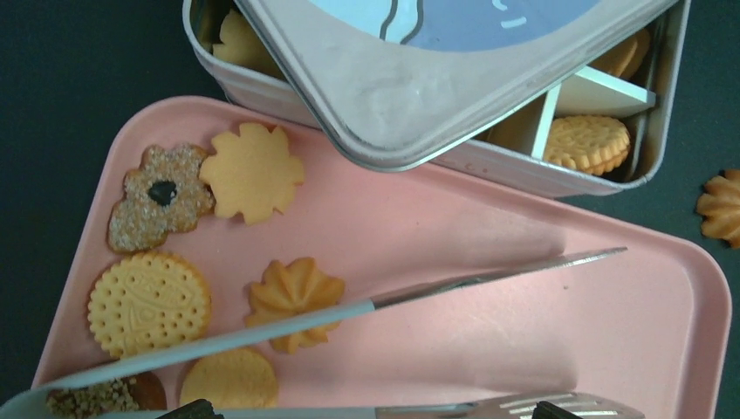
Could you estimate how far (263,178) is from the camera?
16.3 cm

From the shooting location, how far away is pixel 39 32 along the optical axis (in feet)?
0.55

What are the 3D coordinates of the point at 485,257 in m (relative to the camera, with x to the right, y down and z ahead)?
(0.056, 0.022, 0.189)

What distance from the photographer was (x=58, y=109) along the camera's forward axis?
0.17 m

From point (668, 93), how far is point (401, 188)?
0.11 meters

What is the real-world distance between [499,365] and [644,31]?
0.16m

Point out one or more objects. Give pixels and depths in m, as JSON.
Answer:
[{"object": "gridded tin", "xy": [541, 175], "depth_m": 0.149}, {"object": "swirl cookie", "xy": [293, 298], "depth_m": 0.164}]

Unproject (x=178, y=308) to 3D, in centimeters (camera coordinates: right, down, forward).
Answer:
(-8.2, 4.0, 15.9)

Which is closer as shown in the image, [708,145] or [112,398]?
[112,398]

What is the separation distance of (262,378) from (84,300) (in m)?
0.08

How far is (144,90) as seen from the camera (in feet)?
0.57

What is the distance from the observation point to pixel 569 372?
19.2 centimetres

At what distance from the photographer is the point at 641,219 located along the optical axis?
0.672ft

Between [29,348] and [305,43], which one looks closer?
[305,43]

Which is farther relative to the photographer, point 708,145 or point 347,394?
point 708,145

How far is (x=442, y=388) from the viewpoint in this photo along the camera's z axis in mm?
183

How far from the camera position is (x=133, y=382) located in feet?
0.50

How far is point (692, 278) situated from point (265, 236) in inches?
8.85
